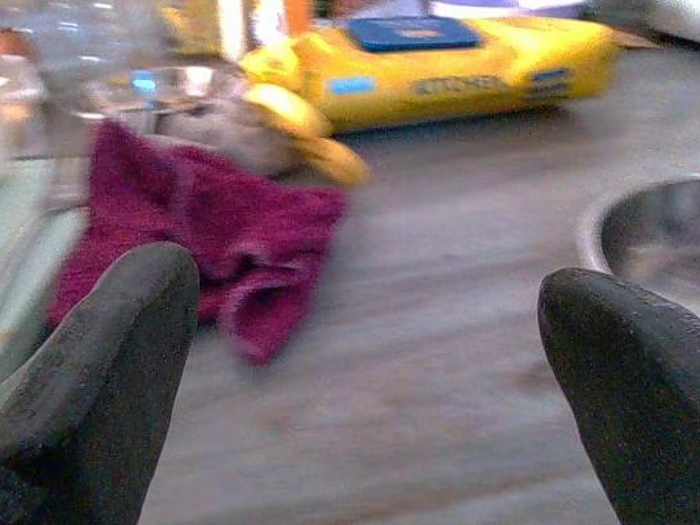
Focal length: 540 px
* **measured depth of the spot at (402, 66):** 35cm.
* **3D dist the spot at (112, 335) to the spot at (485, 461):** 13cm.
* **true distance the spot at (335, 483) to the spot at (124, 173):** 16cm.
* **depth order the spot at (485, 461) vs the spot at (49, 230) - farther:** The spot at (49, 230).
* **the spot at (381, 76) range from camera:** 34cm.
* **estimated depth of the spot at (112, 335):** 7cm.
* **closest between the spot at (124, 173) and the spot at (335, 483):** The spot at (335, 483).
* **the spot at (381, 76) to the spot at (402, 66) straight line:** 2cm.
